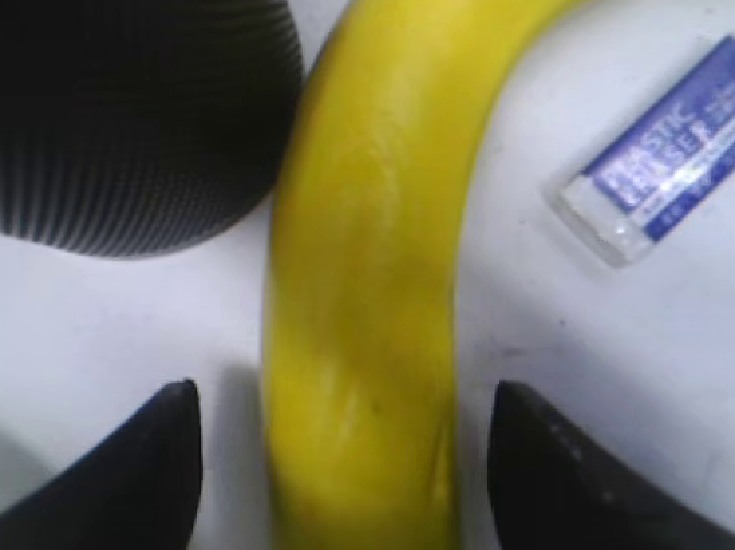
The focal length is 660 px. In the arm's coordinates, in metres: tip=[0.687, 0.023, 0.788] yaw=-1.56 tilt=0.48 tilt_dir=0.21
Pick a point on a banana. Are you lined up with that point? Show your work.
Banana: pixel (368, 292)
Going straight down, the gripper lands at: (343, 447)
Error right in the image ≈ 0.005 m
Error up in the image ≈ 0.028 m
Image right, in the arm's axes = (cos(yaw), sin(yaw)) = (cos(-1.56), sin(-1.56)) = (0.011, -1.000)
Image up, in the arm's axes = (-sin(yaw), cos(yaw)) = (1.000, 0.011)
Move = error right * image right + error up * image up = 0.005 * (0.011, -1.000) + 0.028 * (1.000, 0.011) = (0.028, -0.005) m
Target = tip + move = (0.687, 0.023) + (0.028, -0.005) = (0.715, 0.018) m
Length of the move = sqrt(0.028^2 + (-0.005)^2) = 0.028 m
Lined up (within 0.02 m)? 0.028 >= 0.02, so no
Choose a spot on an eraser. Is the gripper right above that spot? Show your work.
Eraser: pixel (662, 153)
Going straight down, the gripper lands at: (343, 447)
Error right in the image ≈ 0.062 m
Error up in the image ≈ 0.057 m
Image right, in the arm's axes = (cos(yaw), sin(yaw)) = (cos(-1.56), sin(-1.56)) = (0.011, -1.000)
Image up, in the arm's axes = (-sin(yaw), cos(yaw)) = (1.000, 0.011)
Move = error right * image right + error up * image up = 0.062 * (0.011, -1.000) + 0.057 * (1.000, 0.011) = (0.058, -0.061) m
Target = tip + move = (0.687, 0.023) + (0.058, -0.061) = (0.745, -0.038) m
Length of the move = sqrt(0.058^2 + (-0.061)^2) = 0.084 m
Lined up (within 0.02 m)? 0.084 >= 0.02, so no
